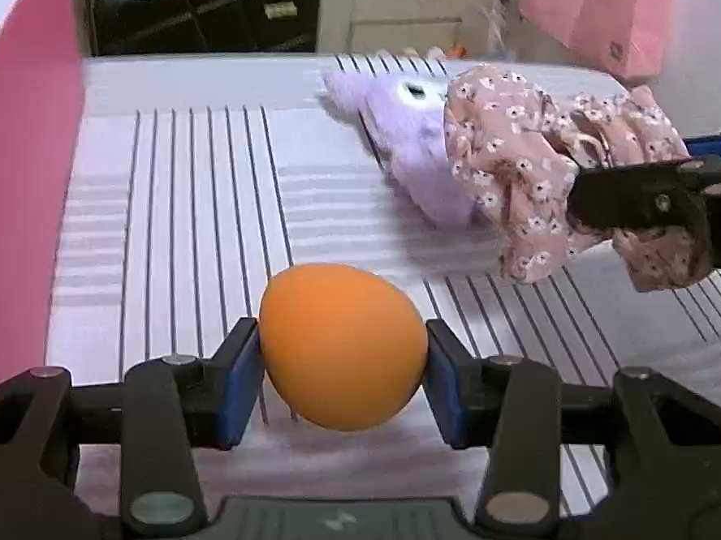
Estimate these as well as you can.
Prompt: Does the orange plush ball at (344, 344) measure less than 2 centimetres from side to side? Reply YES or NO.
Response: NO.

